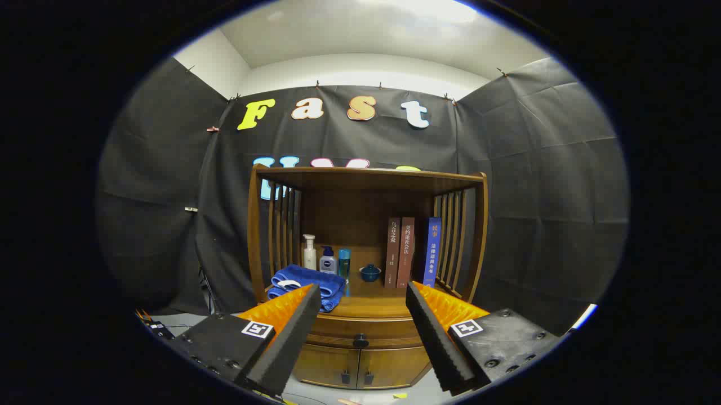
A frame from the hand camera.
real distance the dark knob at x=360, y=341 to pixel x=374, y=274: 0.29 m
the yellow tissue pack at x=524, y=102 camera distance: no yellow tissue pack in view
